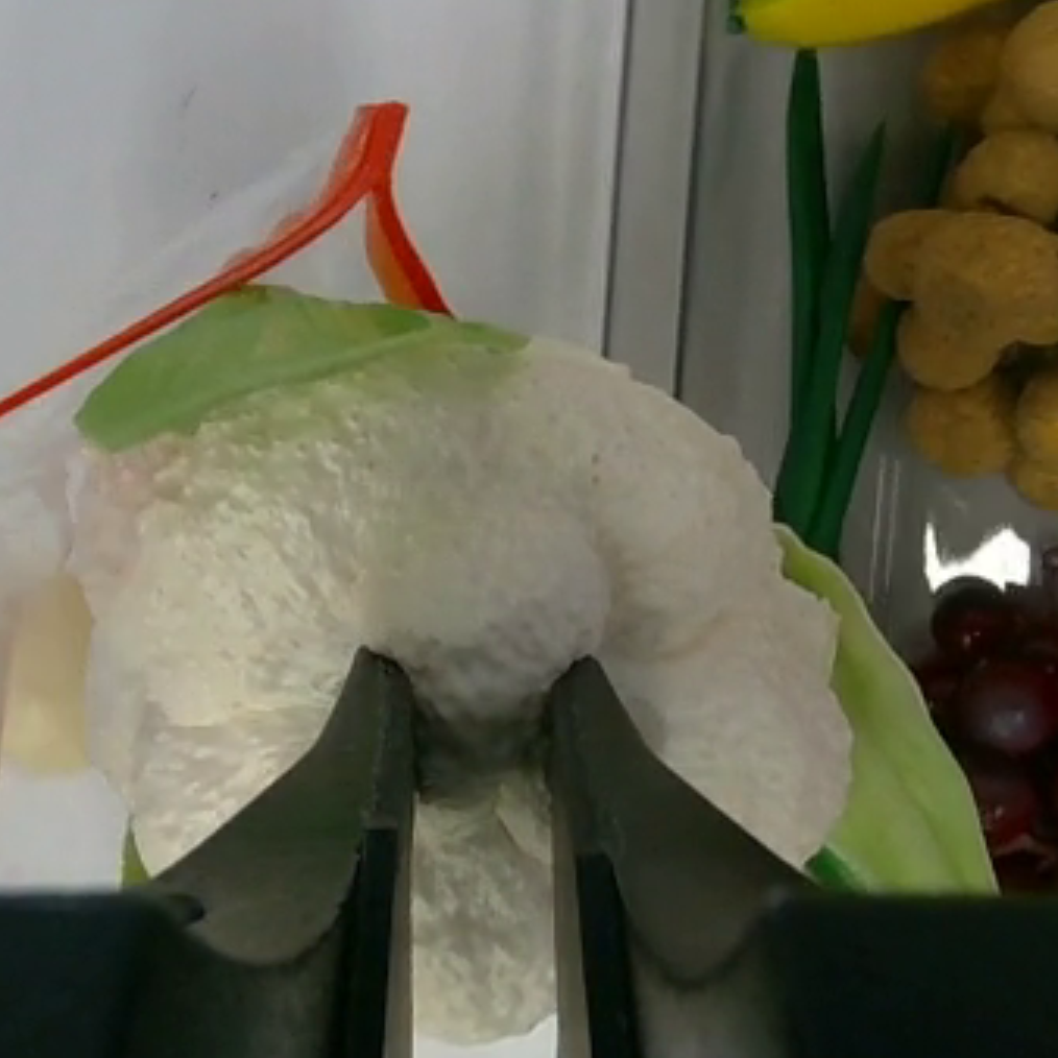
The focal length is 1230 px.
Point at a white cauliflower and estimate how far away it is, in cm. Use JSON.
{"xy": [496, 518], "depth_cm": 14.0}
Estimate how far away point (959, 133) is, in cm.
29.2
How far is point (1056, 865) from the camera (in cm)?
27.1
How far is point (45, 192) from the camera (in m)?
0.404
